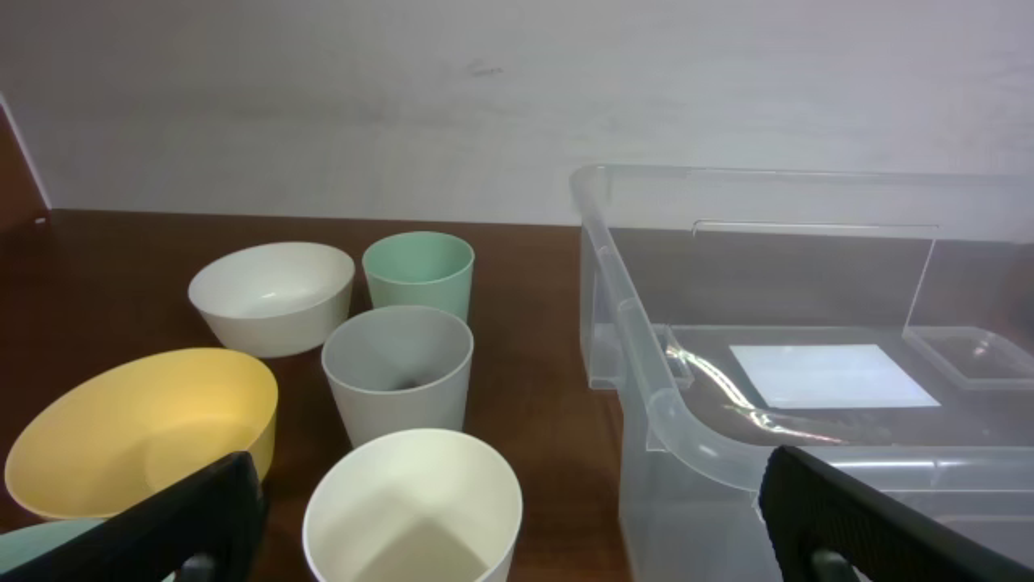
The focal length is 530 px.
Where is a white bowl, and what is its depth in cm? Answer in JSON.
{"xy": [270, 296], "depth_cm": 44.7}
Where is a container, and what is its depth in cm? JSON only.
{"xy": [810, 299], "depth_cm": 43.1}
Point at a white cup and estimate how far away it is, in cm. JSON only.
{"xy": [414, 510], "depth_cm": 23.1}
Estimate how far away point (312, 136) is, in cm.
58.9
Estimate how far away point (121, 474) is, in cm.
29.0
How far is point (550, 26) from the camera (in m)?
0.532
